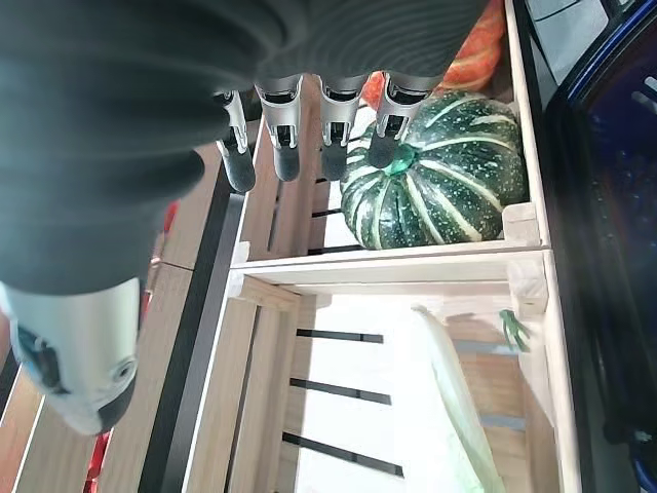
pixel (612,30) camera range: 34 cm.
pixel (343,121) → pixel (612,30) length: 40 cm.
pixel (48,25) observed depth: 4 cm.
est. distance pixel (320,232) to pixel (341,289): 13 cm.
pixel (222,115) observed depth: 7 cm.
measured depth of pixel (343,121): 15 cm.
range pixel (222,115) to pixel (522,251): 25 cm.
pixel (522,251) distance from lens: 25 cm.
